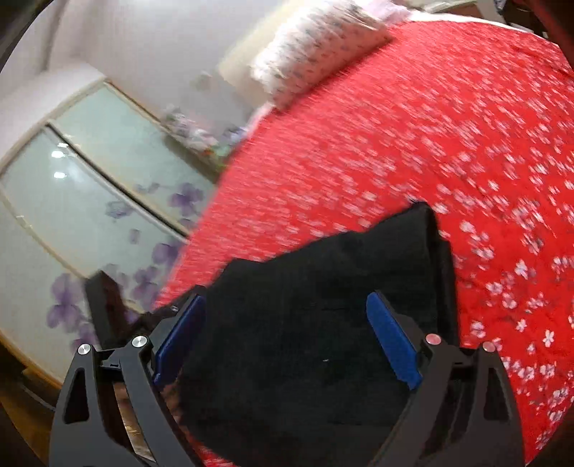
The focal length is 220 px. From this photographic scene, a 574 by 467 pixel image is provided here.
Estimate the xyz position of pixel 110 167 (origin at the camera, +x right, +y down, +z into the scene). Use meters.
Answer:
(-1.534, -0.578, 1.414)

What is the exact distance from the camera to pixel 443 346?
0.060 metres

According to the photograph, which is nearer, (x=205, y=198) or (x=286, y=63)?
(x=286, y=63)

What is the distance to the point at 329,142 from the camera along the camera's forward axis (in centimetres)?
44.4

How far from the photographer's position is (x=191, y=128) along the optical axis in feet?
5.971

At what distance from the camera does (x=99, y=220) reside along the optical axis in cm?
127.2

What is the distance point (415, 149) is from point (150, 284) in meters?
1.820

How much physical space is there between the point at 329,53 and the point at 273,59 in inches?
11.50

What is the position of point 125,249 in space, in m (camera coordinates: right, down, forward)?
(-1.254, 0.118, 1.399)

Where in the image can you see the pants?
[322,305]

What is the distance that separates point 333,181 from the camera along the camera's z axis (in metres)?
0.346

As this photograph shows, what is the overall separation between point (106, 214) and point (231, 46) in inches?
65.90

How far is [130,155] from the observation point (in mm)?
1584

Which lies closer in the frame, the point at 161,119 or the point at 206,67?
the point at 206,67

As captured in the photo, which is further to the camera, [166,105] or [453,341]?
[166,105]

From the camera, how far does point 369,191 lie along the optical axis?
0.271 metres

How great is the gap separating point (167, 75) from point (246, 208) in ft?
6.563

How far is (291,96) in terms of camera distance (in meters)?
0.918
